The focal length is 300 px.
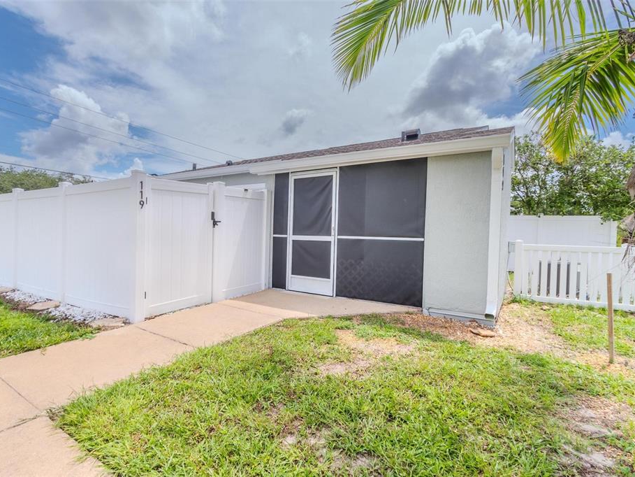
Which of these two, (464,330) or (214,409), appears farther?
(464,330)

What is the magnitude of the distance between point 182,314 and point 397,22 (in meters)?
4.53

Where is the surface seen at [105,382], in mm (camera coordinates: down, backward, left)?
(1234, -2521, 1814)

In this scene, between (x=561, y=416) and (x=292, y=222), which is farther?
(x=292, y=222)

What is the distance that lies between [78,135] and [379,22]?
78.3ft

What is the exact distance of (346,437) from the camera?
190 cm

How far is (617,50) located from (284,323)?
14.3 feet

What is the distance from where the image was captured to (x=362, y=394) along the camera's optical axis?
238cm

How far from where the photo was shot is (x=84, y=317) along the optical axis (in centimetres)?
429

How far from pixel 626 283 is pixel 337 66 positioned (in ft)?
19.9

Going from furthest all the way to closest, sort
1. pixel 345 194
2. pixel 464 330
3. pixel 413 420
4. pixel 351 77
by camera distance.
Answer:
pixel 345 194
pixel 464 330
pixel 351 77
pixel 413 420

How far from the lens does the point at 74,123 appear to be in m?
18.0

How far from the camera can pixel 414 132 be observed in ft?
25.3

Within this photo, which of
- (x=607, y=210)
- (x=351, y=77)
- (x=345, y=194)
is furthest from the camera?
(x=607, y=210)

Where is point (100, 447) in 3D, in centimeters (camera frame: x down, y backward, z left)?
(123, -174, 128)

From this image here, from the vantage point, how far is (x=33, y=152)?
61.3ft

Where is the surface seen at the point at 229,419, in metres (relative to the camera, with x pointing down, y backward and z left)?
(1.23, -2.03, 0.60)

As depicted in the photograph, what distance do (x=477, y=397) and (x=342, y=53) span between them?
3.23 m

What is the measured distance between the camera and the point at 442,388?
2.49m

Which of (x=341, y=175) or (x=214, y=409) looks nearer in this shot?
(x=214, y=409)

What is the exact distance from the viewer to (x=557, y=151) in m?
4.03

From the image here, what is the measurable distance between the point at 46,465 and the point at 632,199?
3.98 metres

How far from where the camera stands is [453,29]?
107 inches
